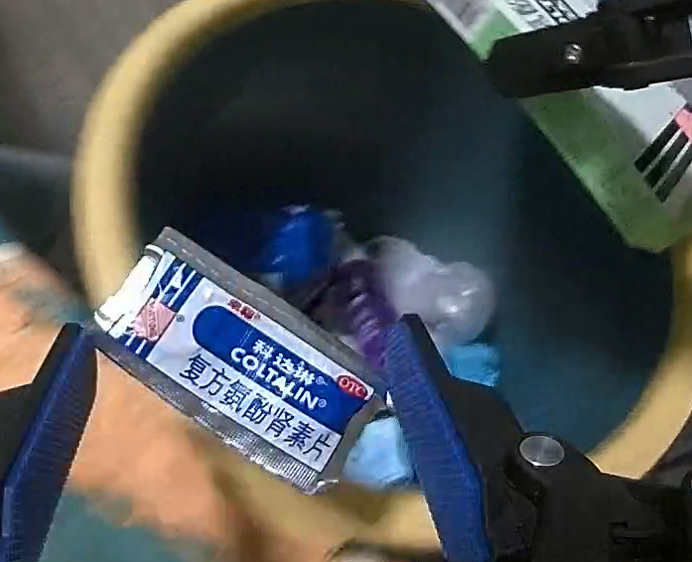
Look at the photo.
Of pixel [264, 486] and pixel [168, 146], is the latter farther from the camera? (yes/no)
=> Yes
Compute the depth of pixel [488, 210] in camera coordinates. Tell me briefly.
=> The depth is 37.5 cm.
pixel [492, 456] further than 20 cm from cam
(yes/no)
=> No
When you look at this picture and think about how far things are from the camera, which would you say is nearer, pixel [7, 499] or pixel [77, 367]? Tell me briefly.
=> Pixel [7, 499] is nearer.
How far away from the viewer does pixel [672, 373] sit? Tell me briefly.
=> Roughly 20.9 cm from the viewpoint.
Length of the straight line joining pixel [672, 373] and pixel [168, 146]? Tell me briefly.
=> About 22.3 cm apart.
